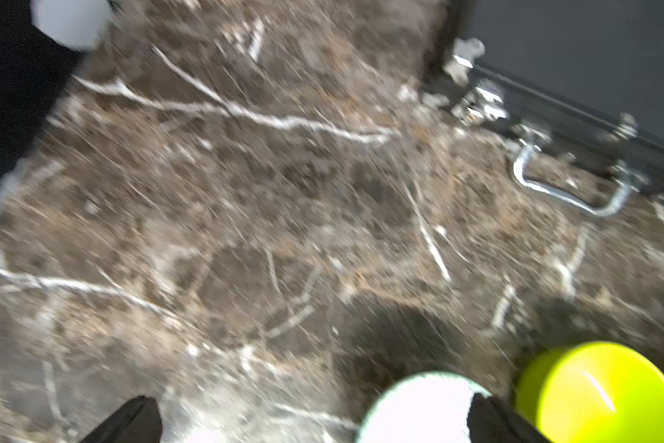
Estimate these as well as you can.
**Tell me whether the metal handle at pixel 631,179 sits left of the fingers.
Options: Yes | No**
No

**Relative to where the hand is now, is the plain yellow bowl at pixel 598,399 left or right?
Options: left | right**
right

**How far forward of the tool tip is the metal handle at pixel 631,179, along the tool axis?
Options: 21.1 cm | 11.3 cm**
21.1 cm

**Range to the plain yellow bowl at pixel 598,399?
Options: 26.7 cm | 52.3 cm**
26.7 cm

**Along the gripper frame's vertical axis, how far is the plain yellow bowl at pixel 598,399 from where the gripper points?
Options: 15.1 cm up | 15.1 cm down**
15.1 cm down

